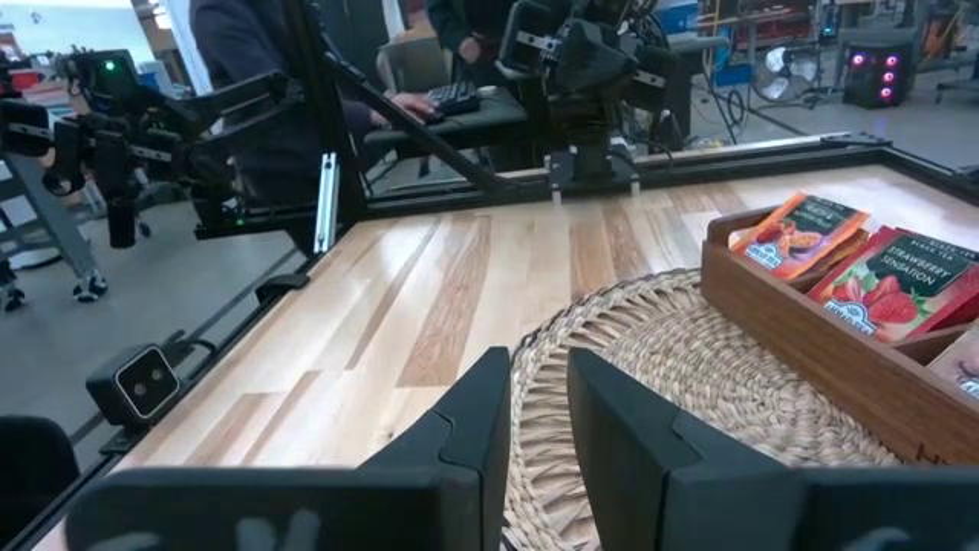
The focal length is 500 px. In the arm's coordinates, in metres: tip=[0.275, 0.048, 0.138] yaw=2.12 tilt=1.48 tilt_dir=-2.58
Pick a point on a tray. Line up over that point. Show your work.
Tray: pixel (912, 407)
Going straight down, the gripper lands: below the image
Gap right in the image ≈ 0.180 m
Gap up in the image ≈ 0.096 m
Image right, in the arm's axes = (cos(yaw), sin(yaw)) = (cos(2.12), sin(2.12)) = (-0.522, 0.853)
Image up, in the arm's axes = (-sin(yaw), cos(yaw)) = (-0.853, -0.522)
Move = gap right × image right + gap up × image up = 0.180 × (-0.522, 0.853) + 0.096 × (-0.853, -0.522) = (-0.176, 0.103) m
Goal = tip + move = (0.275, 0.048) + (-0.176, 0.103) = (0.099, 0.151) m
Distance to move = √((-0.176)² + 0.103²) = 0.204 m
Already lined up (within 0.02 m)? 0.204 ≥ 0.02, so no
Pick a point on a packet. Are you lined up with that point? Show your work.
Packet: pixel (811, 224)
Going straight down, the gripper lands: below the image
Gap right in the image ≈ 0.206 m
Gap up in the image ≈ 0.239 m
Image right, in the arm's axes = (cos(yaw), sin(yaw)) = (cos(2.12), sin(2.12)) = (-0.522, 0.853)
Image up, in the arm's axes = (-sin(yaw), cos(yaw)) = (-0.853, -0.522)
Move = gap right × image right + gap up × image up = 0.206 × (-0.522, 0.853) + 0.239 × (-0.853, -0.522) = (-0.311, 0.051) m
Goal = tip + move = (0.275, 0.048) + (-0.311, 0.051) = (-0.036, 0.099) m
Distance to move = √((-0.311)² + 0.051²) = 0.315 m
Lined up (within 0.02 m)? 0.315 ≥ 0.02, so no
